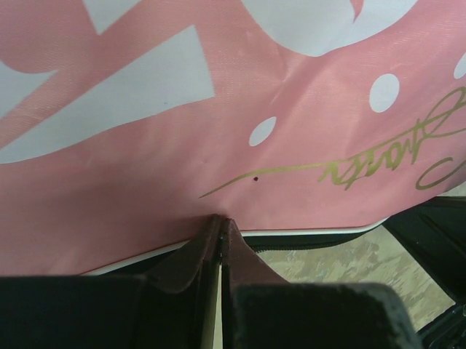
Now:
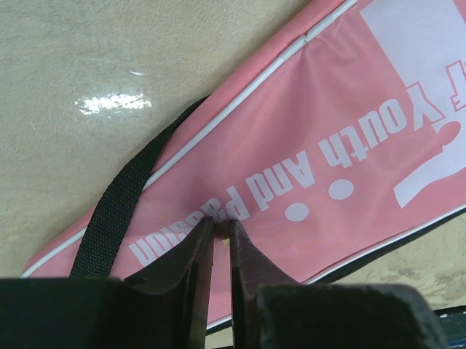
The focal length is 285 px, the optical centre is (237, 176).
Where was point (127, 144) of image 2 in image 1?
out of view
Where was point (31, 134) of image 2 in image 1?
out of view
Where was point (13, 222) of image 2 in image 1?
out of view
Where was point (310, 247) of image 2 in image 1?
out of view
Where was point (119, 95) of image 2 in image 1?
out of view
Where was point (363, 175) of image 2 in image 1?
out of view
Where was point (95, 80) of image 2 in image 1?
out of view
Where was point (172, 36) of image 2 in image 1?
out of view
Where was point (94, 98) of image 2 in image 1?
out of view
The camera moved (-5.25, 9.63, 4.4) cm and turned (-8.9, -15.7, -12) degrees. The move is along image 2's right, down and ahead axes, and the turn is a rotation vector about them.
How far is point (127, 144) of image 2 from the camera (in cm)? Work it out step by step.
Same point in image 1: out of view, so can't triangulate
Depth by eye ≈ 14.1 cm
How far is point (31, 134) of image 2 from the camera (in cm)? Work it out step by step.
Same point in image 1: out of view, so can't triangulate
Depth by eye ≈ 13.2 cm
